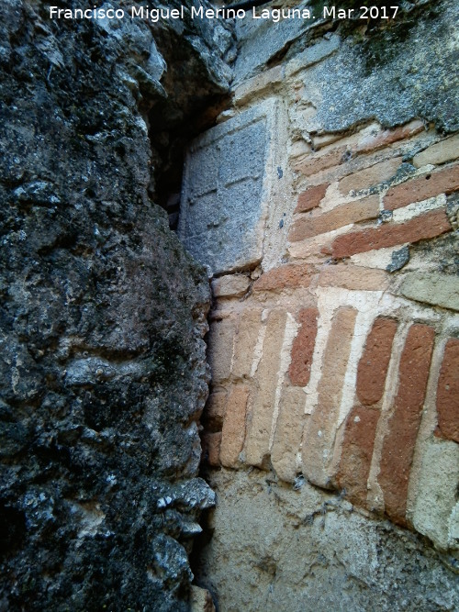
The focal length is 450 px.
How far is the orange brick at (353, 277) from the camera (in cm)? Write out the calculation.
Opposite edges: (319, 273), (388, 282)
True size ≈ 17.8 cm
Size in the image = √((388 − 319)² + (282 − 273)²) = 70 px
Distance from the camera = focal length × true size ÷ size in the image = 450 × 17.8 ÷ 70 = 114.4 cm
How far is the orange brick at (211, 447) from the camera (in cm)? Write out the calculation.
Opposite edges: (212, 432), (212, 466)
True size ≈ 9.8 cm
Size in the image = 466 − 432 = 34 px
Distance from the camera = focal length × true size ÷ size in the image = 450 × 9.8 ÷ 34 = 129.7 cm
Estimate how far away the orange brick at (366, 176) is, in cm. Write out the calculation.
Opposite edges: (338, 189), (401, 163)
True size ≈ 18.4 cm
Size in the image = √((401 − 338)² + (189 − 163)²) = 68 px
Distance from the camera = focal length × true size ÷ size in the image = 450 × 18.4 ÷ 68 = 121.8 cm
